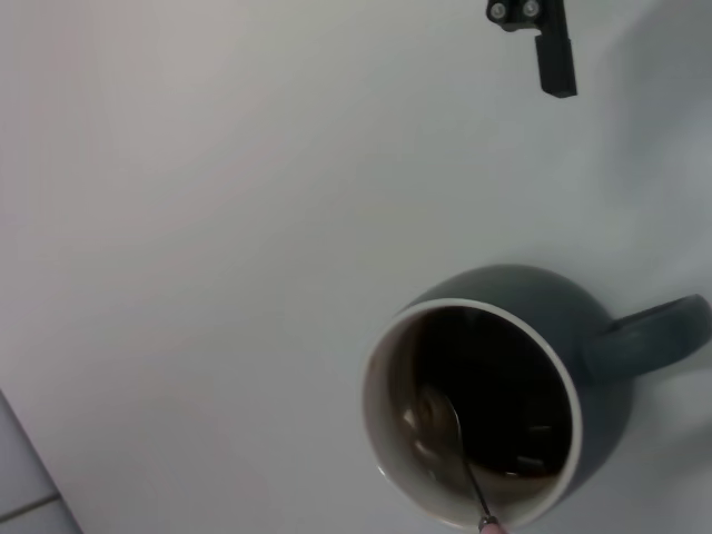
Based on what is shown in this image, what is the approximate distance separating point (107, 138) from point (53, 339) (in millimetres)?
143

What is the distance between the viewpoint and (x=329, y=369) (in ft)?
1.166

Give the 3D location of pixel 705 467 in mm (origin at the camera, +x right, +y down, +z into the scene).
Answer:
(142, 79, 272)

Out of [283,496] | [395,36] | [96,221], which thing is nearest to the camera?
[395,36]

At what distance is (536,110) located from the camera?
0.963 feet

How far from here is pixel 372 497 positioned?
0.349 m

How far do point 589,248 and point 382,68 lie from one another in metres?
0.129

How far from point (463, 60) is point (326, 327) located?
14.8cm

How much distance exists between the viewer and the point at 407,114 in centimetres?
32.3

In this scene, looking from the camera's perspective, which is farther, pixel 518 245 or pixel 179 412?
pixel 179 412

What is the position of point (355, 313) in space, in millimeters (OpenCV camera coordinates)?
(3, 22, 345)

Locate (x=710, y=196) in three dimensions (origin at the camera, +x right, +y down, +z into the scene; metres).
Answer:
(0.139, -0.028, 0.264)

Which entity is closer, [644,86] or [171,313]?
[644,86]

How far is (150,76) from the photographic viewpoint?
39.9 cm

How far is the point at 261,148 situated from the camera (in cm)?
36.5

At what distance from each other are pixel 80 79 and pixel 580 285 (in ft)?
1.062

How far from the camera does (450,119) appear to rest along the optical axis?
313 millimetres

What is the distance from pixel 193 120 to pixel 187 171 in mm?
29

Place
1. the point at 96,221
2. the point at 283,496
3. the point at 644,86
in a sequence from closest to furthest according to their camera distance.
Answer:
the point at 644,86 < the point at 283,496 < the point at 96,221

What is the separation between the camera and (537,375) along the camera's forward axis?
28.3 cm

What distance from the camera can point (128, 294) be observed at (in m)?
0.423

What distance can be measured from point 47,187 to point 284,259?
0.192m
